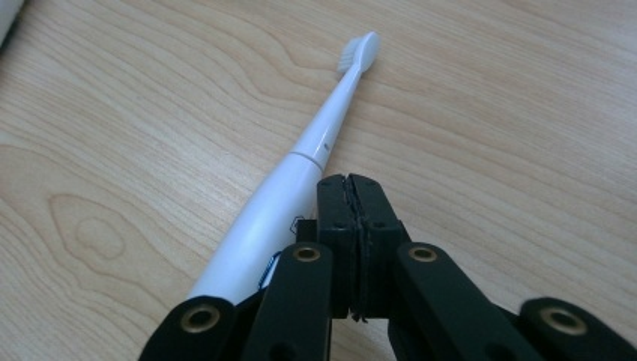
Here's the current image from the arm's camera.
A string stretched from the surface at 220,218 to the white electric toothbrush located at 301,173 would measure 43 millimeters.
The surface at 217,84 and the surface at 190,268 sit about 92 millimeters from each other.
Going straight from the surface at 409,146 to the surface at 287,181 covers 63 millimeters.
Looking at the surface at 220,218 and the surface at 247,72, what sits nearer the lens is the surface at 220,218.
